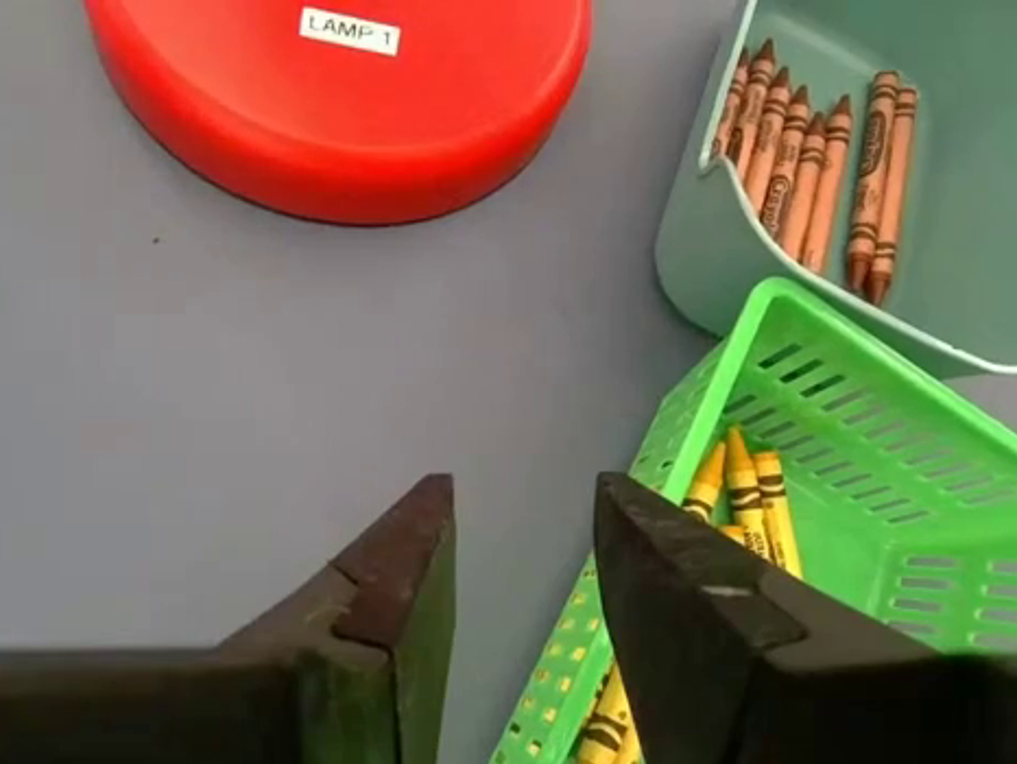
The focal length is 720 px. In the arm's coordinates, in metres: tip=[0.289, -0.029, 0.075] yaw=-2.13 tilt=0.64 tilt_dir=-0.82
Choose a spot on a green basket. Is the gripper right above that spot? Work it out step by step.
Green basket: at (902, 468)
Spot straight below the gripper: (445, 544)
Gap right in the image ≈ 0.122 m
Gap up in the image ≈ 0.020 m
Image right, in the arm's axes = (cos(yaw), sin(yaw)) = (cos(-2.13), sin(-2.13)) = (-0.531, -0.848)
Image up, in the arm's axes = (-sin(yaw), cos(yaw)) = (0.848, -0.531)
Move = gap right · image right + gap up · image up = 0.122 · (-0.531, -0.848) + 0.020 · (0.848, -0.531) = (-0.048, -0.114) m
New position = tip + move = (0.289, -0.029) + (-0.048, -0.114) = (0.241, -0.143) m
Length of the move = √((-0.048)² + (-0.114)²) = 0.124 m
Lined up (within 0.02 m)? 0.124 ≥ 0.02, so no
